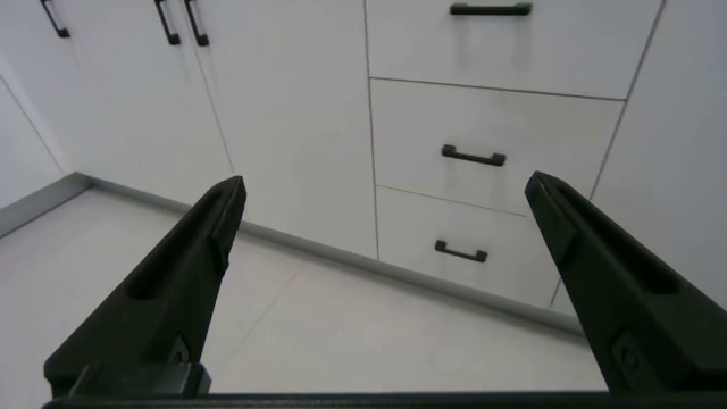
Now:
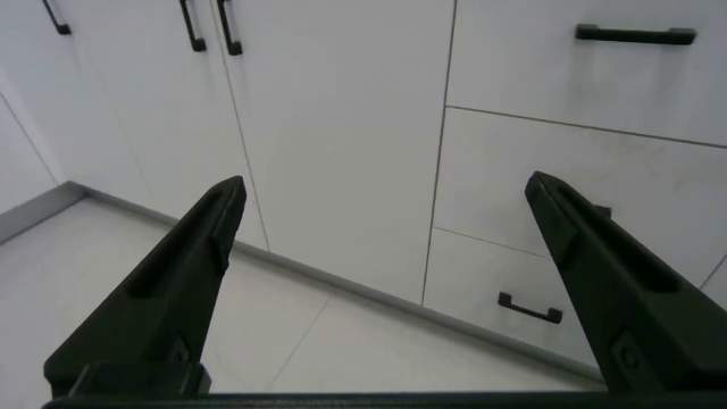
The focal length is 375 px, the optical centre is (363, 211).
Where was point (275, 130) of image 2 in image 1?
[242, 110]
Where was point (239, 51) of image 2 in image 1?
[206, 43]
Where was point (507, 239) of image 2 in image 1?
[434, 190]
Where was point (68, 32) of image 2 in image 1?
[67, 35]
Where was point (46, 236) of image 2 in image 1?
[56, 222]
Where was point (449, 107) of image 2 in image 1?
[372, 78]
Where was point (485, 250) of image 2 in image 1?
[419, 202]
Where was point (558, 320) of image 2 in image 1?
[483, 260]
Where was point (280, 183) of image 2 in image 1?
[251, 157]
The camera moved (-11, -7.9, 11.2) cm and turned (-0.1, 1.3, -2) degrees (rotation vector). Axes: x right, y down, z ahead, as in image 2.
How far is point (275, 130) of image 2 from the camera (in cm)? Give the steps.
In image 1: (242, 110)
Lens distortion: small
Corrected for the turn = (242, 110) rotated by (0.1, -1.3, 2) degrees = (236, 104)
Parallax in x = 236 - 275 = -39 px
Pixels from centre = 236 - 363 = -127 px
Depth = (focal length × move right - pixels from centre × move ahead) / parallax = (375 × (-11) - (-127) × 11.2) / (-39) = (-4125 - (-1422.4)) / (-39) = -2702.6 / (-39) = 69.3 cm
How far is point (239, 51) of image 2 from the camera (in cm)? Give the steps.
In image 1: (206, 43)
Lens distortion: small
Corrected for the turn = (206, 43) rotated by (0.1, -1.3, 2) degrees = (202, 35)
Parallax in x = 202 - 239 = -37 px
Pixels from centre = 202 - 363 = -161 px
Depth = (focal length × move right - pixels from centre × move ahead) / parallax = (375 × (-11) - (-161) × 11.2) / (-37) = (-4125 - (-1803.2)) / (-37) = -2321.8 / (-37) = 62.8 cm
